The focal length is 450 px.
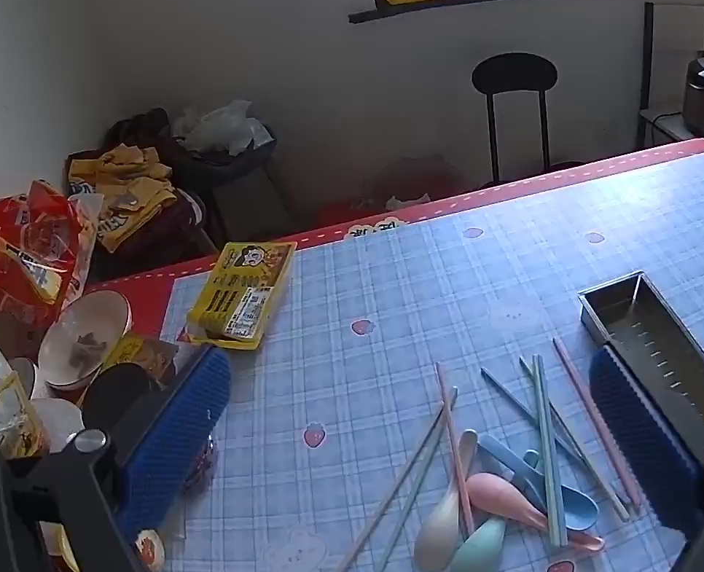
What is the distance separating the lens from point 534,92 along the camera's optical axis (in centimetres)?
127.8

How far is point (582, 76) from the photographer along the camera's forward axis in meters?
1.268

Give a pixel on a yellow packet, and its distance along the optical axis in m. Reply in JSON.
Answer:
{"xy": [243, 295], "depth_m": 0.607}

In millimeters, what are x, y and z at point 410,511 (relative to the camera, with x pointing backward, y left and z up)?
(-395, -50, -221)

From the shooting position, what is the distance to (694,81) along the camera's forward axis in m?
1.037

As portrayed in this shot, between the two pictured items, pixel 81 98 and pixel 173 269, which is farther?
pixel 81 98

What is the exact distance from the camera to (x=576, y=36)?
1.169 meters

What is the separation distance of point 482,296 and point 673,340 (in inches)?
9.81

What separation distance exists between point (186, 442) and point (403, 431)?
0.392 meters

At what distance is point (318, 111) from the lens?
51.11 inches

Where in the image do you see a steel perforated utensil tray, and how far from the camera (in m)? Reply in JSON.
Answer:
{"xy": [659, 339], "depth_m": 0.435}

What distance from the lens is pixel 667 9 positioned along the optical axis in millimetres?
1074

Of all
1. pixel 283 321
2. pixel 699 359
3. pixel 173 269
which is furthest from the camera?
pixel 173 269

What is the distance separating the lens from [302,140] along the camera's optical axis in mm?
1354

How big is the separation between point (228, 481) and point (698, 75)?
5.321 feet

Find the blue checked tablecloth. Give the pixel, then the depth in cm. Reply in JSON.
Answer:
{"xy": [411, 281], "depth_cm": 61.2}

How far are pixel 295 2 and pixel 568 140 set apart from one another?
106.7 cm

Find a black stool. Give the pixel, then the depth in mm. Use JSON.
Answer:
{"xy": [514, 74], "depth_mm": 1089}

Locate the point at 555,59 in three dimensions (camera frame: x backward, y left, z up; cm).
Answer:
(-122.5, -66.0, 73.6)

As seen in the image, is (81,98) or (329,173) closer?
(81,98)

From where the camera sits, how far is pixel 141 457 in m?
0.080
